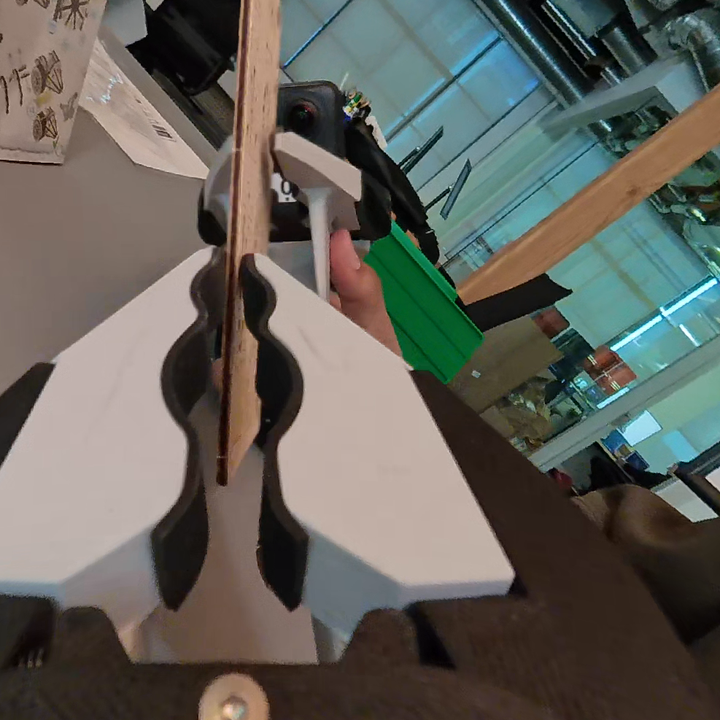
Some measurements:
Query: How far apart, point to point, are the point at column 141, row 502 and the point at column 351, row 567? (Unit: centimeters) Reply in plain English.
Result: Measured point to point, the point at column 141, row 502 and the point at column 351, row 567 are 2.6 cm apart.
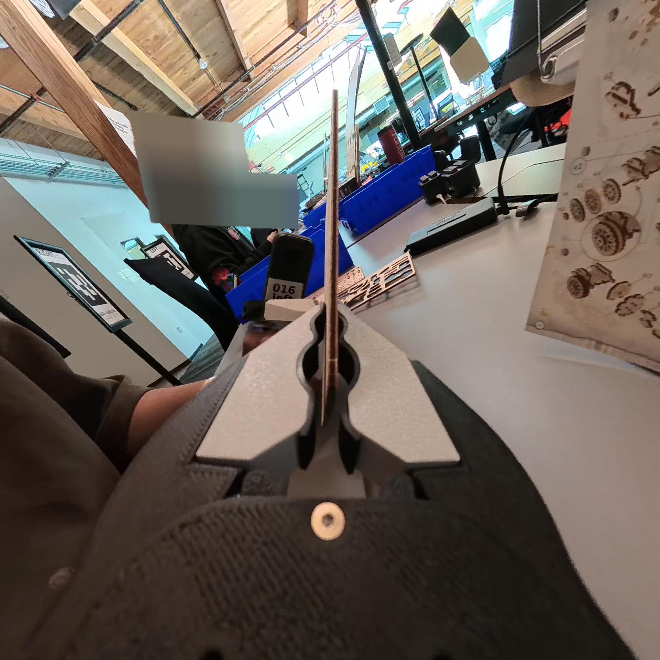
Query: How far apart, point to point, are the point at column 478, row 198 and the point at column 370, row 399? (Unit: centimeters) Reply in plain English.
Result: Measured point to point, the point at column 478, row 198 and the point at column 370, row 399 are 56.4 cm apart.
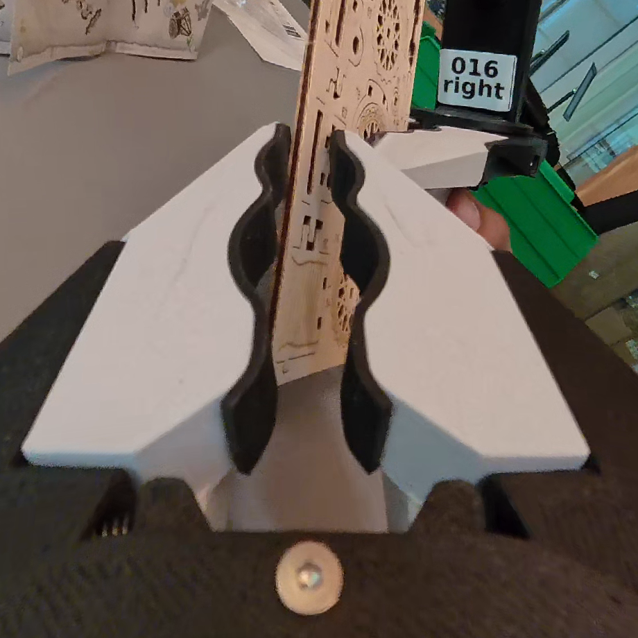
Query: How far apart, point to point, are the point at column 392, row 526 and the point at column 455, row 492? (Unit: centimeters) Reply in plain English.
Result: Measured point to point, the point at column 392, row 526 and the point at column 455, row 492 are 17.6 cm apart.
